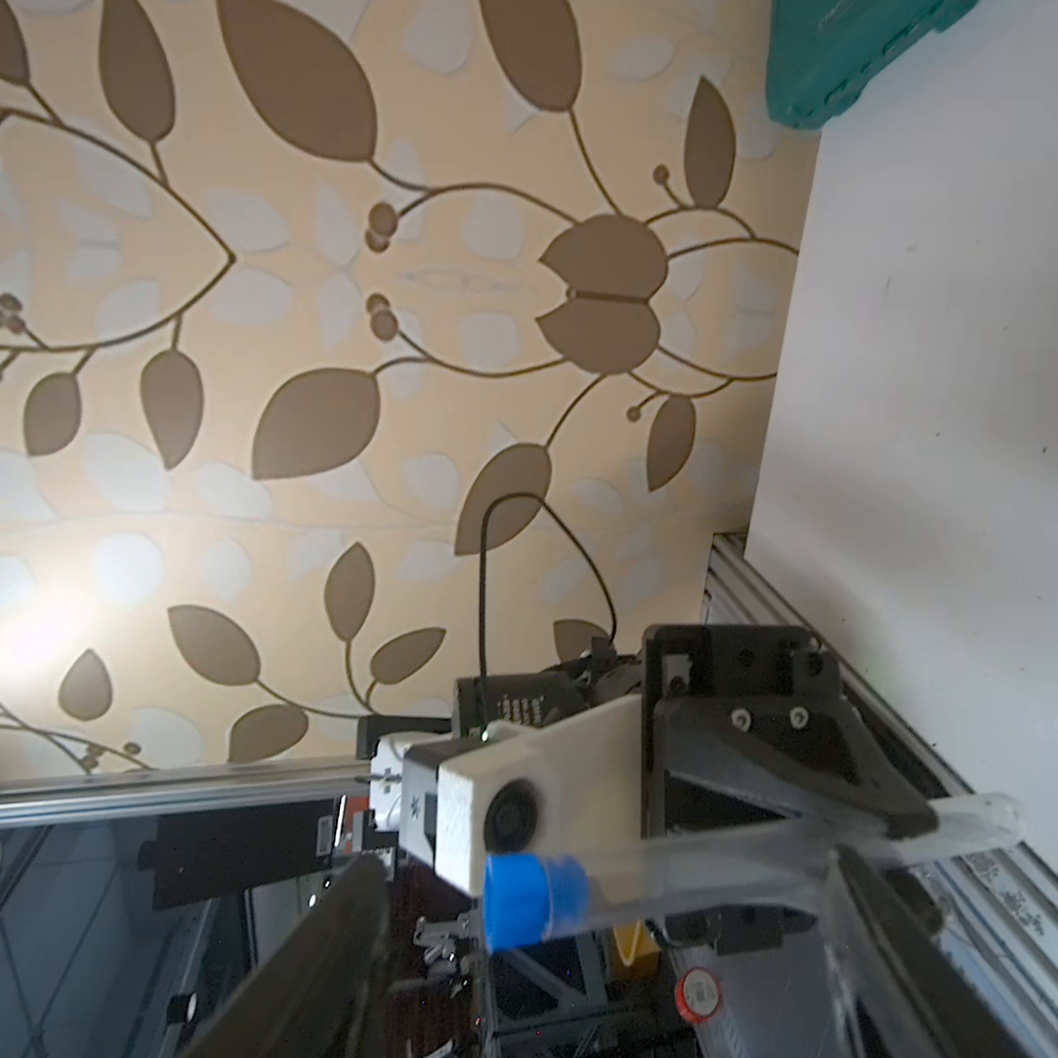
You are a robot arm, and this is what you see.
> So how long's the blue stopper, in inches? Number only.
0.9
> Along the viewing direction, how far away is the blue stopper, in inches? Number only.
5.4
